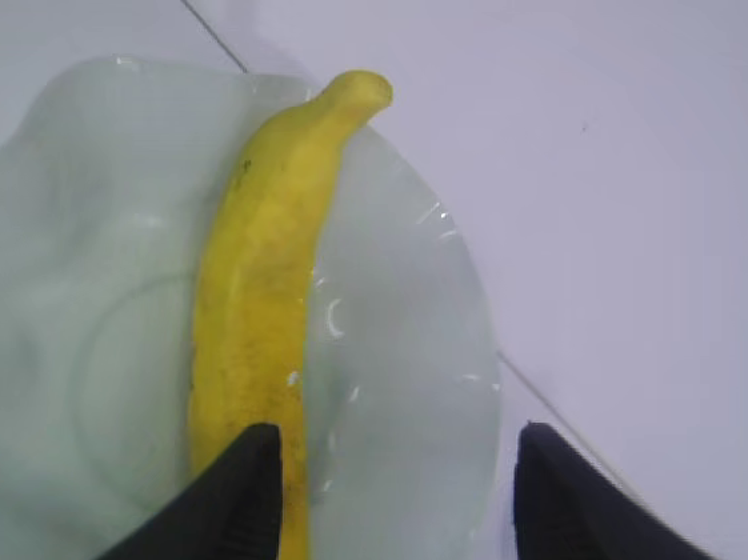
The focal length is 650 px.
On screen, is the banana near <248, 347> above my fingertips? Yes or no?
yes
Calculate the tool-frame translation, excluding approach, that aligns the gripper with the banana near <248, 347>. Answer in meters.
0.052 meters to the left / 0.024 meters down
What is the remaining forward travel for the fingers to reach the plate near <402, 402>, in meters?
0.139 meters
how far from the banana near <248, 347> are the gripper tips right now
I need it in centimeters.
11.8 centimeters
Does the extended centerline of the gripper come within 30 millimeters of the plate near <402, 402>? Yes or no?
no
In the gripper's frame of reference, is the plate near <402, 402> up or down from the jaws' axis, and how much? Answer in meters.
0.066 meters down
